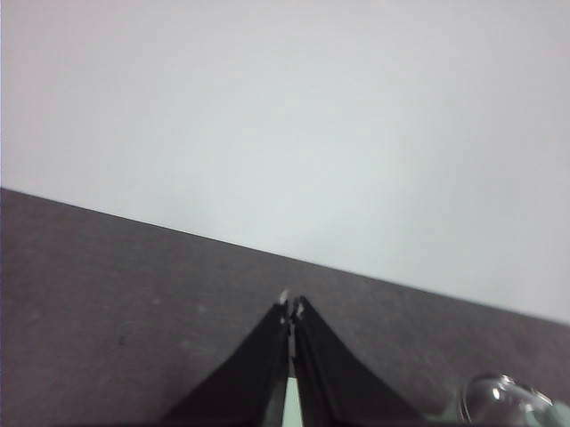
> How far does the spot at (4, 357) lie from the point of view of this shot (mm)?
422mm.
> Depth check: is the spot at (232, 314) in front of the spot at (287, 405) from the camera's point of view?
No.
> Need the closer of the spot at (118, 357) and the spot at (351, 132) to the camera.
The spot at (118, 357).
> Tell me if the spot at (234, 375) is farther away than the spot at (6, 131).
No.
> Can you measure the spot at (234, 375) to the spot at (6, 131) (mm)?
719mm.
